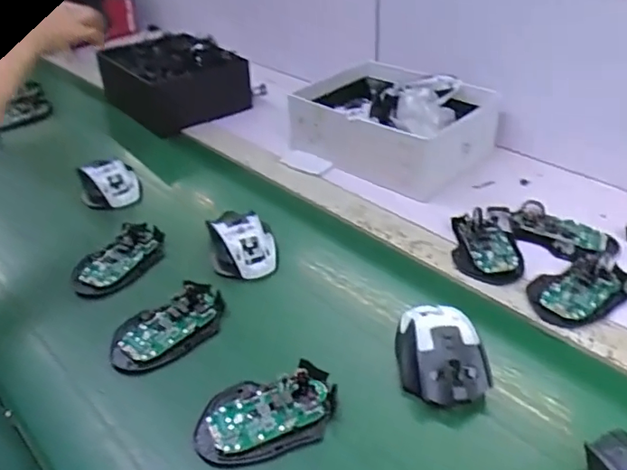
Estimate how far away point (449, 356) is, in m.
0.476
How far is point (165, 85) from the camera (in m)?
0.936
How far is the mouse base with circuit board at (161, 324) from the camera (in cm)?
53.5
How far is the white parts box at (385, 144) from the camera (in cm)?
80.4
